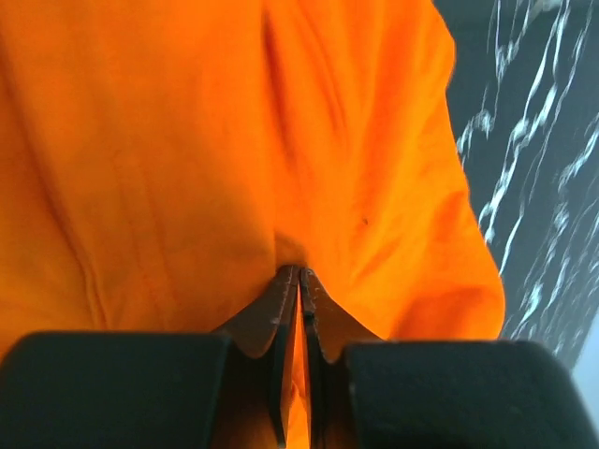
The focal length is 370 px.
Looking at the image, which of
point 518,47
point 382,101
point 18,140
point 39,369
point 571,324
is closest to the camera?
point 39,369

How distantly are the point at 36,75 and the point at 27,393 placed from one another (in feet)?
0.291

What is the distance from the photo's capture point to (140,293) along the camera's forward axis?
11.5 cm

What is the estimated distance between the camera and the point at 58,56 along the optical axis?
0.090 meters

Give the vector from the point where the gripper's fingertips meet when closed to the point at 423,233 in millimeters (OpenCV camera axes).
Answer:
(64, -17, 36)

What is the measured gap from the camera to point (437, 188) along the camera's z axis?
0.605ft

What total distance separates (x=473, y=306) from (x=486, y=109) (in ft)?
0.376

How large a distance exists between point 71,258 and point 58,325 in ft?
0.068

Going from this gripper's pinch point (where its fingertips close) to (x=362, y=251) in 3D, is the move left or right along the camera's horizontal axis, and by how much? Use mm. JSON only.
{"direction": "right", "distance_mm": 29}

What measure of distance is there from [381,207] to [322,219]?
0.032 m

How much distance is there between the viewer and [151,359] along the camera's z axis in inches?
1.26

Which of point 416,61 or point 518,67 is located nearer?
point 416,61

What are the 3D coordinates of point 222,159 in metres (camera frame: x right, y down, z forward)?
(-0.025, -0.022, 0.116)

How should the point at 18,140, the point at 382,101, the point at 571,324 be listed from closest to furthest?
the point at 18,140 → the point at 382,101 → the point at 571,324

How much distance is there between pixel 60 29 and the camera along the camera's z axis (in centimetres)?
8.8

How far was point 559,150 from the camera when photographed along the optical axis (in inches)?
10.76

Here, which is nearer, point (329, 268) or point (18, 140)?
point (18, 140)

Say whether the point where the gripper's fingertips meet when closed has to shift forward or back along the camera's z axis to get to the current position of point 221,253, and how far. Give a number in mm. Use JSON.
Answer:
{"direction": "back", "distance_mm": 25}

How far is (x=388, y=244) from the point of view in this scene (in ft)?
0.558

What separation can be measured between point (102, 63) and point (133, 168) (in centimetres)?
2.8

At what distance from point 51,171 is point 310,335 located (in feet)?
0.263

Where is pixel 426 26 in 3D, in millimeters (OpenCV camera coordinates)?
(52, -84, 151)

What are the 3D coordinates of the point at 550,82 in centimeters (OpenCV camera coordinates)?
(16.2, -9.4, 23.4)

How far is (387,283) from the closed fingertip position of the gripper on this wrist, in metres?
0.053

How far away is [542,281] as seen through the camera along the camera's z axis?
34.1 cm

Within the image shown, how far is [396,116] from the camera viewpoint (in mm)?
153

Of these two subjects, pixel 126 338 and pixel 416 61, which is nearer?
pixel 126 338
